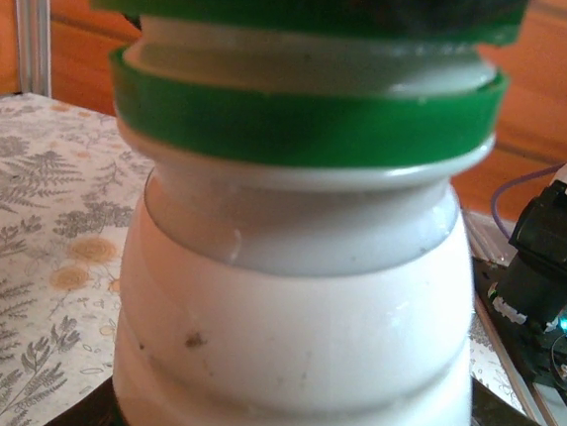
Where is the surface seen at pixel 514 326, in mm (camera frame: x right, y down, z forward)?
(235, 115, 389)

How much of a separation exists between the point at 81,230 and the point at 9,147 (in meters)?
0.203

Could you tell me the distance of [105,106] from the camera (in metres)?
0.701

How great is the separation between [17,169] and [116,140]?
16.4cm

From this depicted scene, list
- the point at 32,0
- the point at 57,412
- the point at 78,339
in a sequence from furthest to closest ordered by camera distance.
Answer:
the point at 32,0
the point at 78,339
the point at 57,412

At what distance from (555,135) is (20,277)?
2.472ft

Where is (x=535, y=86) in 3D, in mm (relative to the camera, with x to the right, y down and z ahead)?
(391, -196, 597)

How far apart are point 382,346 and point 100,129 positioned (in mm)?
637

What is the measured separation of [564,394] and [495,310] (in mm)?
97

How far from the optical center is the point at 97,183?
445 millimetres

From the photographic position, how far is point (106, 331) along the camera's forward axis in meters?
0.269

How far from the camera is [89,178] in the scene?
0.451m

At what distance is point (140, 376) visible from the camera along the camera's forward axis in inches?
1.75

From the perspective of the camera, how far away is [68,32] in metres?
0.660

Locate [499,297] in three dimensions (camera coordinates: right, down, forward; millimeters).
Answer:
(232, 91, 413)

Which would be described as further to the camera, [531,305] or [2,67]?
[2,67]

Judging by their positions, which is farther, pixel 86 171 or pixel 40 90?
pixel 40 90

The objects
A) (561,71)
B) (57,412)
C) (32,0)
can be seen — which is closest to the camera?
(57,412)

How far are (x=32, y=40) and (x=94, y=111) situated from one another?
6.49 inches

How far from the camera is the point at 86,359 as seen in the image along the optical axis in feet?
0.808

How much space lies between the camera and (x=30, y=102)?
2.007 feet

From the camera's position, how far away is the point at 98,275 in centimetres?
31.6
